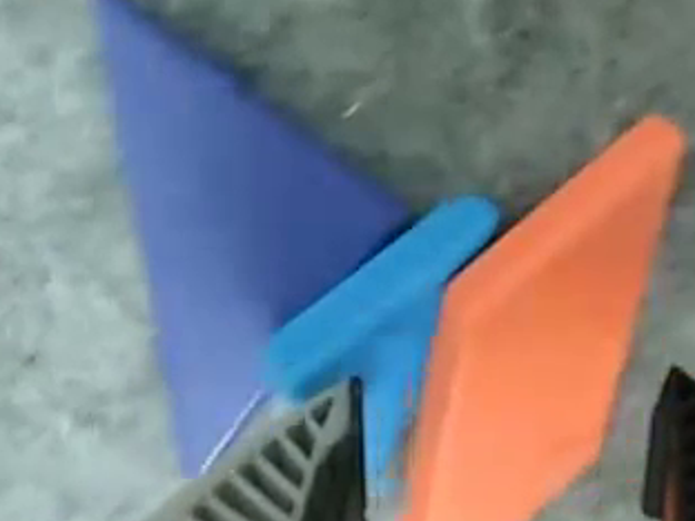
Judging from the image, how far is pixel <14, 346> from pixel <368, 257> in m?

Estimated: 0.056 metres.

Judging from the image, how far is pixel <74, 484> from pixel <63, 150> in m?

Estimated: 0.051 metres.

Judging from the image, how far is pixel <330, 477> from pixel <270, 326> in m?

Estimated: 0.030 metres.

